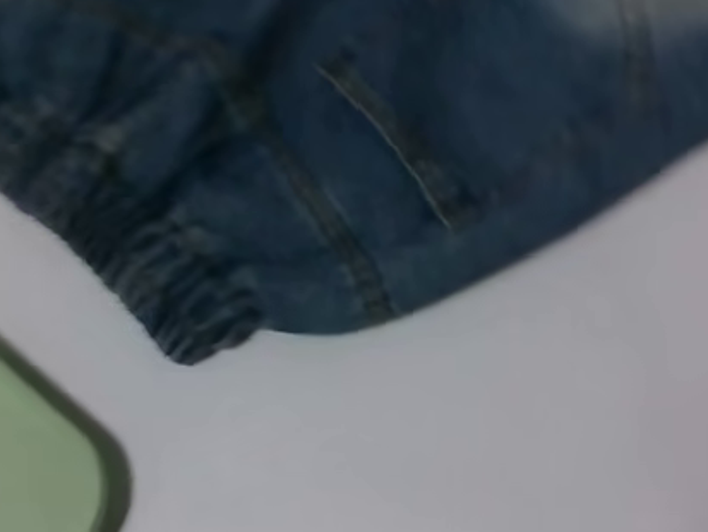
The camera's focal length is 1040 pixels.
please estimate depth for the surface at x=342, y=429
From the lens, the surface at x=342, y=429 is about 40.0 centimetres away.
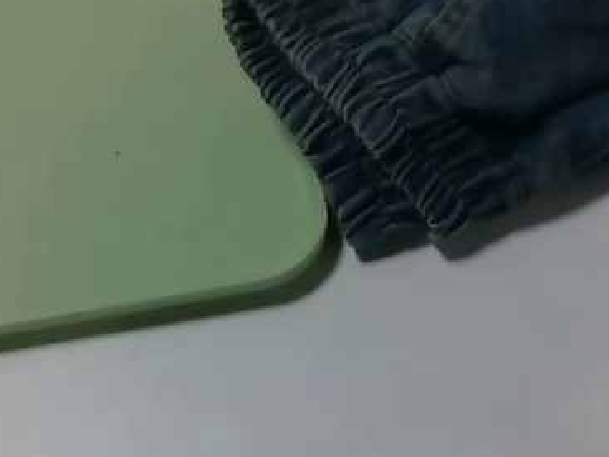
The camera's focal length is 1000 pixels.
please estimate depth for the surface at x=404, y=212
From the lens, the surface at x=404, y=212 is about 38.7 centimetres away.
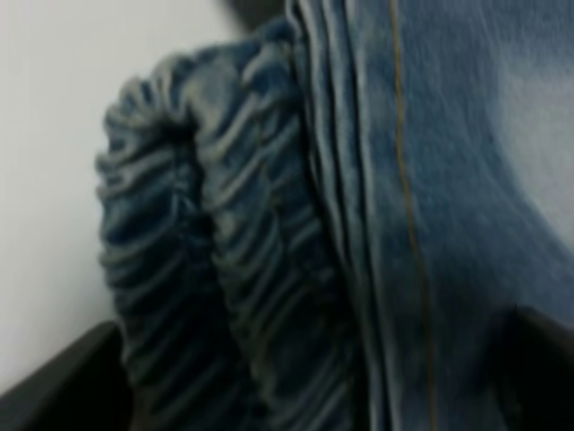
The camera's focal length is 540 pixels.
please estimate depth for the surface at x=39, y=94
From the lens, the surface at x=39, y=94 is about 10.1 centimetres away.
